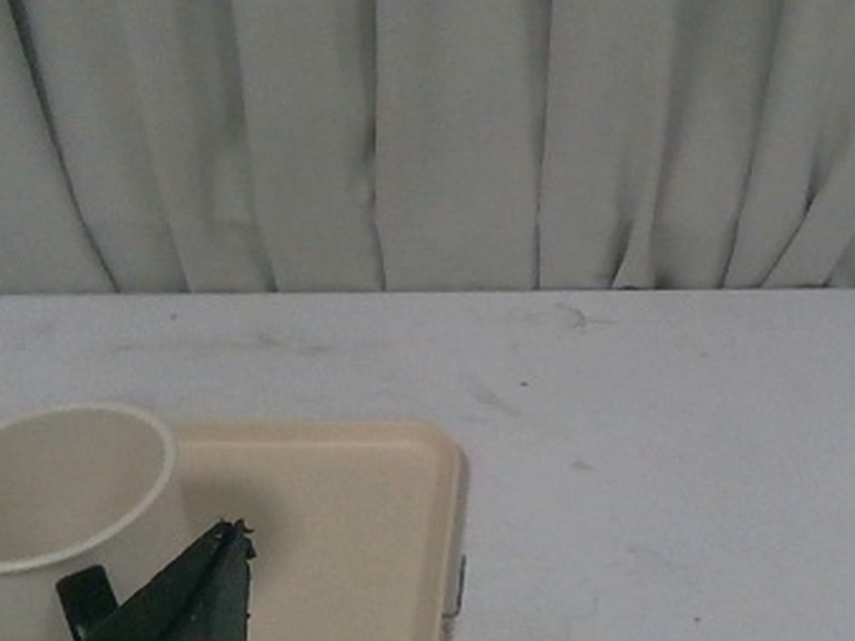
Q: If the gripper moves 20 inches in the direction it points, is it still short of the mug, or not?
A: no
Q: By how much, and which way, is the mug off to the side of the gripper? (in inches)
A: 8.8 to the left
